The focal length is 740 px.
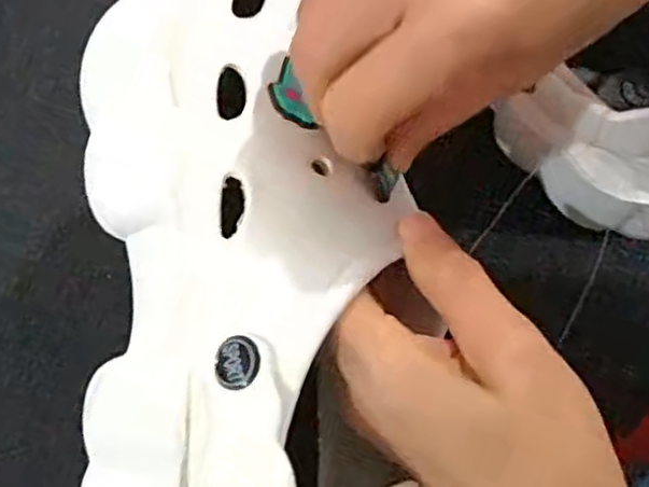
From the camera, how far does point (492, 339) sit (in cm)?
22.6

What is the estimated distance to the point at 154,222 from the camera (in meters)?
0.247

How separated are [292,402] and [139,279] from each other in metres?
0.074

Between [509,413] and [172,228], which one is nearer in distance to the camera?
[509,413]

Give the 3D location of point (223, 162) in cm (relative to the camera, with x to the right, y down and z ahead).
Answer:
(-3.3, -2.7, 24.1)

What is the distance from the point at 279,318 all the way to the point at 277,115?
0.072 metres

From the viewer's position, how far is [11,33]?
418mm

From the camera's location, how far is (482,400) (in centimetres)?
21.4

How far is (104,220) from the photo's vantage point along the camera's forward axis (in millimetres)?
256

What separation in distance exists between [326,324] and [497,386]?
5.3 cm

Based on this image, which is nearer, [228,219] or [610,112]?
[228,219]

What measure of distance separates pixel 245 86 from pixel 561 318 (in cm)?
34.2

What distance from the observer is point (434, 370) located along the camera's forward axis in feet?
0.710

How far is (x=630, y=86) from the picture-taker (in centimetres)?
32.3

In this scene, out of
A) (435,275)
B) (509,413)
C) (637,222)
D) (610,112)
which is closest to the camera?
(509,413)

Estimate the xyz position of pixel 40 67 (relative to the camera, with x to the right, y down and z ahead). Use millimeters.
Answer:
(-166, -103, 429)

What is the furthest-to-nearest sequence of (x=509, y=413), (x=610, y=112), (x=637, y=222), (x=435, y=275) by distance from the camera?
(x=637, y=222), (x=610, y=112), (x=435, y=275), (x=509, y=413)

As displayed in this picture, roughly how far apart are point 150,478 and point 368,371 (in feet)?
0.247

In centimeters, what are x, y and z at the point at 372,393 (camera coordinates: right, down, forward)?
(1.4, 4.5, 22.1)

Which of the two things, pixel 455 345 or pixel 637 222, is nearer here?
pixel 455 345

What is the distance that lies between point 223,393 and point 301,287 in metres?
0.039

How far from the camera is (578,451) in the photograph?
0.706 feet

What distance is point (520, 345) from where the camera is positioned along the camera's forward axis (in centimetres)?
22.6
